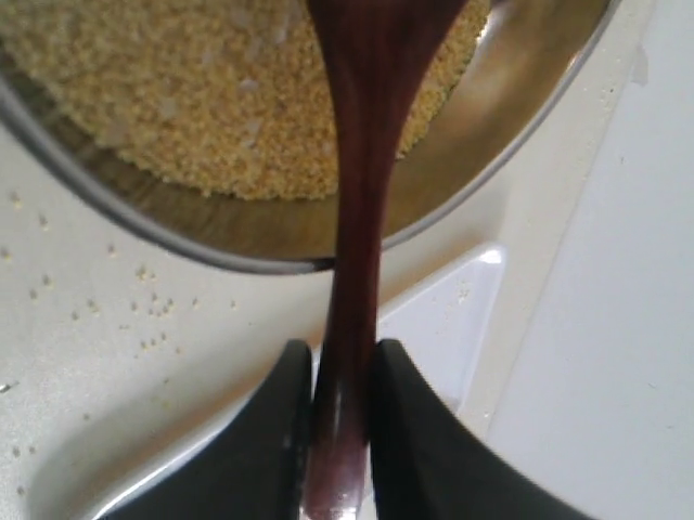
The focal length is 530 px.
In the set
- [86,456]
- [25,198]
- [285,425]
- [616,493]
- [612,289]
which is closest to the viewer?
[285,425]

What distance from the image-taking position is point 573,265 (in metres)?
0.408

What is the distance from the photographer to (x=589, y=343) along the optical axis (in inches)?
16.58

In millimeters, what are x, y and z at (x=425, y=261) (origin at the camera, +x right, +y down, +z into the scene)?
(41, 12, 271)

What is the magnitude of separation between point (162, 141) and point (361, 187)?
36 mm

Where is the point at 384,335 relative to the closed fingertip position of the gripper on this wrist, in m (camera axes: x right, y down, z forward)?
(0.021, 0.020, 0.160)

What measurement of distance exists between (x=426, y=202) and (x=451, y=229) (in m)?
0.157

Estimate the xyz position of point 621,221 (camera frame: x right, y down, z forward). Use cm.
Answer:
(18.6, -1.1, 36.2)

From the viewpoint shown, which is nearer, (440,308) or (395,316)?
(395,316)

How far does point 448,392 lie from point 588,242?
0.150 metres

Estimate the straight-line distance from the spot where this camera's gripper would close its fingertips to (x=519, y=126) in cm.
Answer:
7.1

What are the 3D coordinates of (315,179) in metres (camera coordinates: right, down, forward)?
(-0.006, -0.012, 0.113)

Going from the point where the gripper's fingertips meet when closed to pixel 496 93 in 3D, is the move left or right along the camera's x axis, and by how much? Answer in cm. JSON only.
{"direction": "right", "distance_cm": 3.6}

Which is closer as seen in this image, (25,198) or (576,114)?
(25,198)

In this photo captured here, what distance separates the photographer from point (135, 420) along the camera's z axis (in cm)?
18.8

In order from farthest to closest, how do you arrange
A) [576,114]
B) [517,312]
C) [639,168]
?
1. [517,312]
2. [639,168]
3. [576,114]

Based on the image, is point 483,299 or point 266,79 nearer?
point 266,79

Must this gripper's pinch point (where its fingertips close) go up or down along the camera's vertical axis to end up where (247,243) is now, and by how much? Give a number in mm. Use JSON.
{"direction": "up", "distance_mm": 31}

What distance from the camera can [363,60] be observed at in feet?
0.314

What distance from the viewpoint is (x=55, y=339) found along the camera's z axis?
0.149 m

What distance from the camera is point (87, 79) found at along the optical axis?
0.235ft

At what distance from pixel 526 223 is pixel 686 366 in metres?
0.150

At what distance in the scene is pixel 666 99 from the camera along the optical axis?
31.2 cm

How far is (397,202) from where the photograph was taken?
0.392 ft

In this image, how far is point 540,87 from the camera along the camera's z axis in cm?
12.4

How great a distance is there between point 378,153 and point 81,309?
0.100 m
